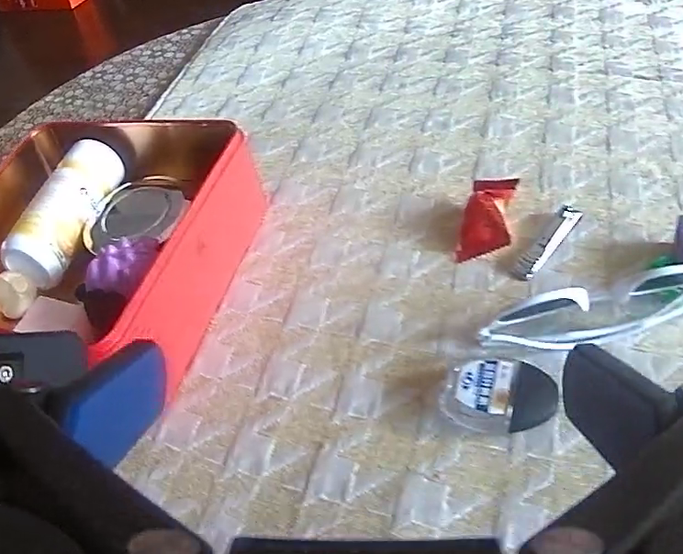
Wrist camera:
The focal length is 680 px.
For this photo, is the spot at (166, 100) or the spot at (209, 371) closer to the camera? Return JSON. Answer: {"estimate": "spot at (209, 371)"}
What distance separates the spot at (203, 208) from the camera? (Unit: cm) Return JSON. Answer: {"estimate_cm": 36.7}
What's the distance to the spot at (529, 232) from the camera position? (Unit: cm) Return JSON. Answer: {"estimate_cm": 38.3}
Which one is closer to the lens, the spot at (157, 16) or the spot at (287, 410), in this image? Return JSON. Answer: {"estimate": "spot at (287, 410)"}
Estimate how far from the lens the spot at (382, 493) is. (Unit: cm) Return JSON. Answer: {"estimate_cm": 29.5}
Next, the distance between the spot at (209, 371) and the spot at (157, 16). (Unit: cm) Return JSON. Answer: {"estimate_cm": 181.7}
